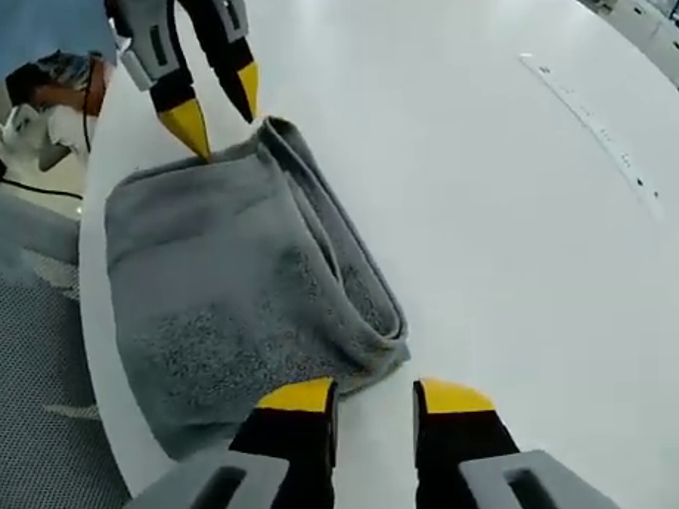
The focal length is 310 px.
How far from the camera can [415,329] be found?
18.8 cm

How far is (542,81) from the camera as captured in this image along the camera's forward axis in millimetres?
283

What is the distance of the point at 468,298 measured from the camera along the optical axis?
0.634 ft

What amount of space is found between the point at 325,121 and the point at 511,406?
26.7 cm

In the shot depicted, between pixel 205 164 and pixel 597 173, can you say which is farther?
pixel 597 173

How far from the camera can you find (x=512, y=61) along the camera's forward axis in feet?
0.98

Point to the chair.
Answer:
(12,387)

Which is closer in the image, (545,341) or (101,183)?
(545,341)

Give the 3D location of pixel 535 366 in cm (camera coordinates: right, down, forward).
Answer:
(13.1, 7.8, 17.2)

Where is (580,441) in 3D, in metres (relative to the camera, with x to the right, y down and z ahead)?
(0.172, 0.142, 0.145)

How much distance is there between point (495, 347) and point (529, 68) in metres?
0.35

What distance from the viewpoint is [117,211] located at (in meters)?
0.18

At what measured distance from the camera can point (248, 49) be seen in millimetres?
184

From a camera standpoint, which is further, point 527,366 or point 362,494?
point 527,366

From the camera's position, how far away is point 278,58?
0.30 meters

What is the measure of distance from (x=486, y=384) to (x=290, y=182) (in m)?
0.18

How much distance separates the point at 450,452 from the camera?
0.06 meters

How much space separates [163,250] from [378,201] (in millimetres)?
152
